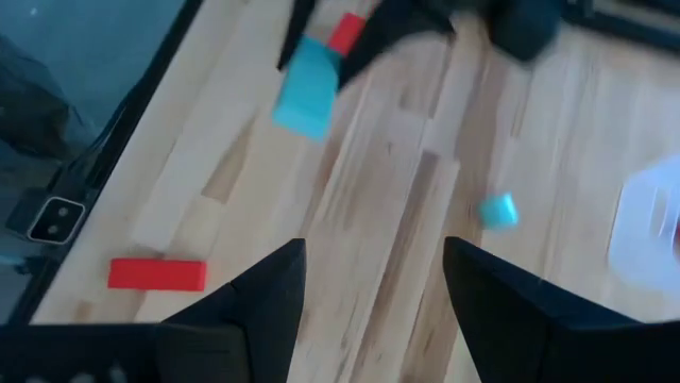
**Question:** How far is the small teal cube at pixel (497, 209) from me, looking through this camera? I need it in m. No need to be exact. Digits only.
**Answer:** 0.36

**Question:** How far is pixel (511, 149) from where the picture was taken? I need it in m. No need to be exact. Digits only.
**Answer:** 0.39

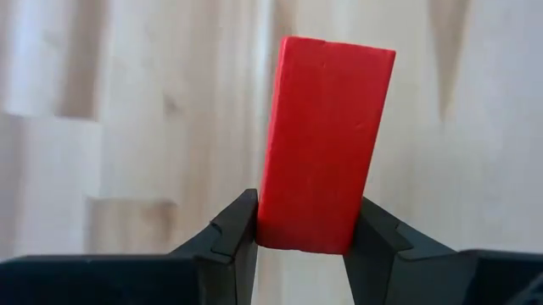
**Question:** How far is pixel (456, 141) from me, looking through this camera? I need it in m. No need to be exact. Digits only.
**Answer:** 0.16

**Question:** How far is pixel (528, 145) from where the picture was taken? I need it in m. No need to be exact. Digits only.
**Answer:** 0.17

